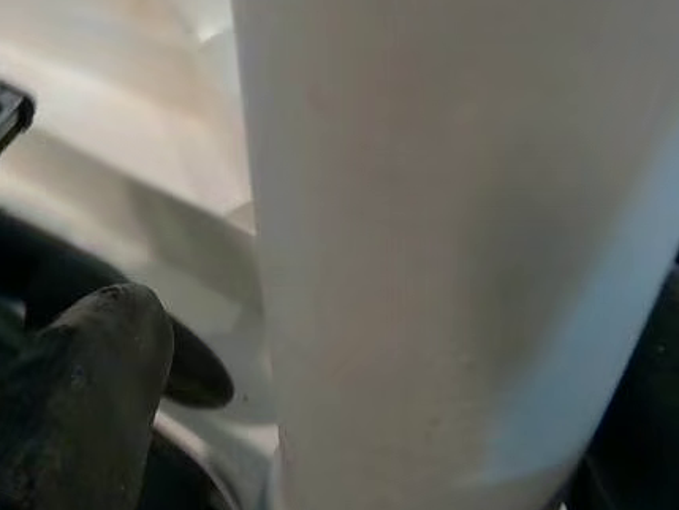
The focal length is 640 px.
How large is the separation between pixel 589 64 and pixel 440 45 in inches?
0.41

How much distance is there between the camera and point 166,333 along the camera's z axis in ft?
0.297

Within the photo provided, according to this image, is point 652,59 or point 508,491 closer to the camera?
point 652,59

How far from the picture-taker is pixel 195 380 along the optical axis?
0.159 m

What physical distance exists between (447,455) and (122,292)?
0.050 meters

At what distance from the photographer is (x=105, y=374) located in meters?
0.070

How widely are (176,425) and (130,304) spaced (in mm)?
84

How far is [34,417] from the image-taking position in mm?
60

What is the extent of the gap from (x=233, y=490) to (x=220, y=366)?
0.097ft

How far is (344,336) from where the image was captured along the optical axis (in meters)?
0.055

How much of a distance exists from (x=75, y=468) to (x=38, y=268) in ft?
0.265

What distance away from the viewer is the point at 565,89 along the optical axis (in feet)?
0.143

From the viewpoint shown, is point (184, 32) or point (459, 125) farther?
point (184, 32)

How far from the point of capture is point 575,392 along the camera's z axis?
6.0 centimetres

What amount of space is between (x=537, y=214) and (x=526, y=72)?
0.011 metres

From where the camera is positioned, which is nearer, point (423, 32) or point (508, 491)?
point (423, 32)

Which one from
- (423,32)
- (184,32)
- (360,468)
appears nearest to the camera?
(423,32)

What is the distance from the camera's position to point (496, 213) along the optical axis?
0.158ft

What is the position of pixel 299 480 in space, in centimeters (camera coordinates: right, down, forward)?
(-0.4, 2.4, 7.0)

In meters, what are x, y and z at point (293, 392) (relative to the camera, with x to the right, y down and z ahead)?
(-0.005, 0.013, 0.063)

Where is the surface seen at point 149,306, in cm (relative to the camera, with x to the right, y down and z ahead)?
(-2.6, 0.7, 8.7)

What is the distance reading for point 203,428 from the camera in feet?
0.522

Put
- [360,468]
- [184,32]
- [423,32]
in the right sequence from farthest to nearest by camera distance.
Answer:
[184,32], [360,468], [423,32]
